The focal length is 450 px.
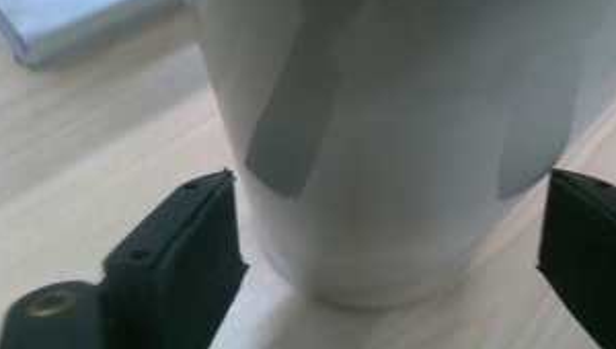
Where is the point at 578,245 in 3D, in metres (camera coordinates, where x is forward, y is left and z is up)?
(0.081, -0.052, -0.014)

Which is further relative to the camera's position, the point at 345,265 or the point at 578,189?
the point at 345,265

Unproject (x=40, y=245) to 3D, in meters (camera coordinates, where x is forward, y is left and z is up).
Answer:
(0.156, 0.088, -0.024)

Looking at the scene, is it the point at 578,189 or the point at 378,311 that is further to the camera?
the point at 378,311

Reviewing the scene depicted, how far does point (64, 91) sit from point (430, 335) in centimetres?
16.9

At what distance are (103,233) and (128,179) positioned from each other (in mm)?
21

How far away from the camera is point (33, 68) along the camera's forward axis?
0.636ft

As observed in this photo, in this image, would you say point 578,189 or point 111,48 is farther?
point 111,48

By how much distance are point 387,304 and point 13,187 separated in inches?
5.39

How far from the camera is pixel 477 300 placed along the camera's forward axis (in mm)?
144

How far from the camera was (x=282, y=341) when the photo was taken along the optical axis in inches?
5.49

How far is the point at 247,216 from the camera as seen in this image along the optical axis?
16.0 cm

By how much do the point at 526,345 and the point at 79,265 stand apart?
0.15 metres

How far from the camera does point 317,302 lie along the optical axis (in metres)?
0.14

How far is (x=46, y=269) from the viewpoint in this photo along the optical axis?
0.497 ft

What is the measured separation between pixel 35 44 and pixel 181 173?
0.277 feet

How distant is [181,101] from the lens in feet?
0.61

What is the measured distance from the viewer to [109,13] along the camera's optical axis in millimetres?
199

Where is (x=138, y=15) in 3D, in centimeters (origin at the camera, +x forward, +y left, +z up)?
(20.4, 7.5, 7.1)

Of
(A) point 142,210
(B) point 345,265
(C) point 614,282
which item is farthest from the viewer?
(A) point 142,210

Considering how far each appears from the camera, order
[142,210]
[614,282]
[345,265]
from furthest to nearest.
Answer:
1. [142,210]
2. [345,265]
3. [614,282]

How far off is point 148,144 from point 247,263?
62mm

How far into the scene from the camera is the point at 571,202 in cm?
8.2
